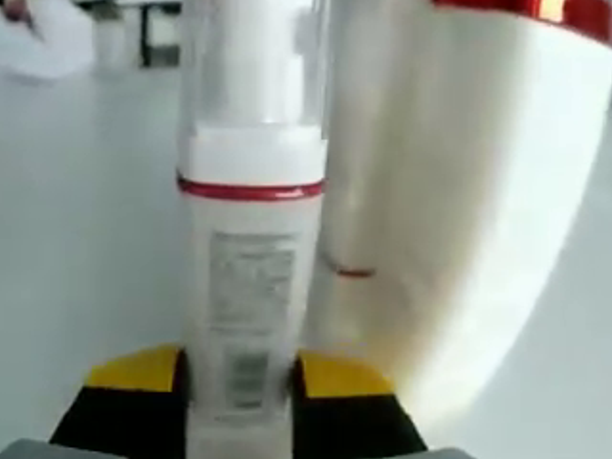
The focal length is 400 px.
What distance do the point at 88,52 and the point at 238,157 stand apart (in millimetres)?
591

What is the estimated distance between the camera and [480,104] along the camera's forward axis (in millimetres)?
69

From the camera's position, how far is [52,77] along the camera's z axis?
48.8 centimetres

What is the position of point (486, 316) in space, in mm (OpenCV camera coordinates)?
(43, 22, 89)

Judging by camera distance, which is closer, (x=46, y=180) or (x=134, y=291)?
(x=134, y=291)

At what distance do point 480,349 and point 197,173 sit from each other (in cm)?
8.1

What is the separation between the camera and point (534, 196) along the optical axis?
72 millimetres

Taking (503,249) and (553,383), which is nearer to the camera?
(503,249)

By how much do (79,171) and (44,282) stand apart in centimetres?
12.3

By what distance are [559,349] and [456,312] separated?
0.112 m

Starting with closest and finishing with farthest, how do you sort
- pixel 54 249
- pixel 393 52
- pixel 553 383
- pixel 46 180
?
1. pixel 393 52
2. pixel 553 383
3. pixel 54 249
4. pixel 46 180

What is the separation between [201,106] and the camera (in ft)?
0.228

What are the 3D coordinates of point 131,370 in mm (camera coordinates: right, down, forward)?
(-42, 37, 91)

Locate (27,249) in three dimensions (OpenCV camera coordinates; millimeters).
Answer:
(-136, 15, 167)

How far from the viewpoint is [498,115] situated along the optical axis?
67mm

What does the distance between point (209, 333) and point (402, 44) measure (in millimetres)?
83

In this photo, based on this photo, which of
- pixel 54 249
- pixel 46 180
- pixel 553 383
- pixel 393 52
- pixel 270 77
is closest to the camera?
pixel 270 77

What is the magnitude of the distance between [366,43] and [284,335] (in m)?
0.079

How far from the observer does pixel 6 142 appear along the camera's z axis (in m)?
0.274

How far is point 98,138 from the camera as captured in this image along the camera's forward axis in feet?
0.988

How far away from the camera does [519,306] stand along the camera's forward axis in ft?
0.292

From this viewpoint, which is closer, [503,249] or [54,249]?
[503,249]

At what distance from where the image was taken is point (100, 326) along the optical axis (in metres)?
0.139
